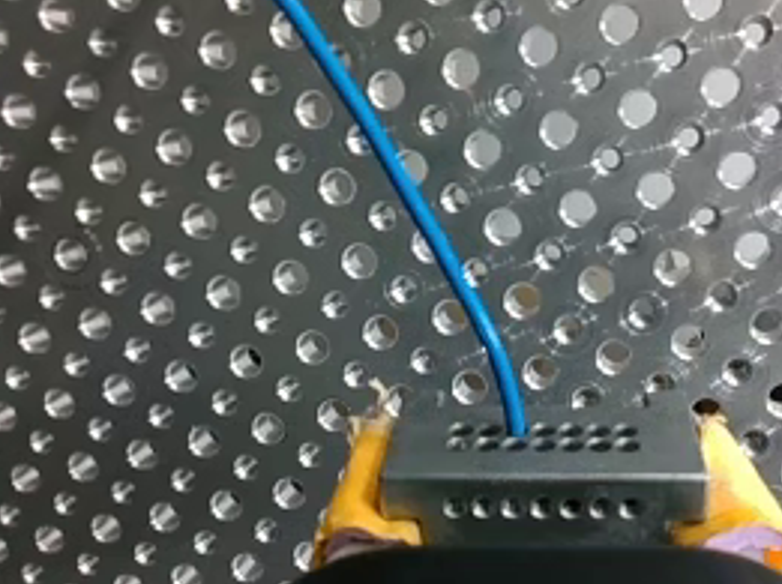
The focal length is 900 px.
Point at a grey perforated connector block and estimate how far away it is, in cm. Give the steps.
Position in the image: (588, 483)
Endpoints: (385, 474), (705, 474)
Apparent size = 705 - 385 = 320 px
Real size ≈ 4.0 cm
Depth = focal length × real size / apparent size = 900 × 4.0 / 320 = 11.2 cm
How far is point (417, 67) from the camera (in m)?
0.23
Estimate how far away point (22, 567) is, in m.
0.28
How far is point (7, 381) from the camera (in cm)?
26.5
